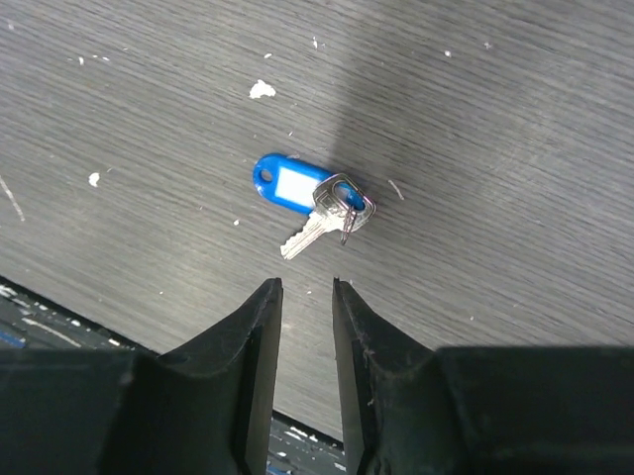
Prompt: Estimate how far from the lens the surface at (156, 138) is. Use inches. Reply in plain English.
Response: The camera is separated from the surface at (156, 138) by 6.9 inches.

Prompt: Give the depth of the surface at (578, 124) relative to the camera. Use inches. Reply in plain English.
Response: Along the camera's viewing axis, the surface at (578, 124) is 4.9 inches out.

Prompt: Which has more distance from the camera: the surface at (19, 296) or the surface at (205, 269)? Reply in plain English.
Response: Checking the surface at (205, 269) against the surface at (19, 296), the farther from the camera turns out to be the surface at (19, 296).

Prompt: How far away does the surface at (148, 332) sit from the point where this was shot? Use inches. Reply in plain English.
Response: The estimated depth of the surface at (148, 332) from the camera is 9.9 inches.

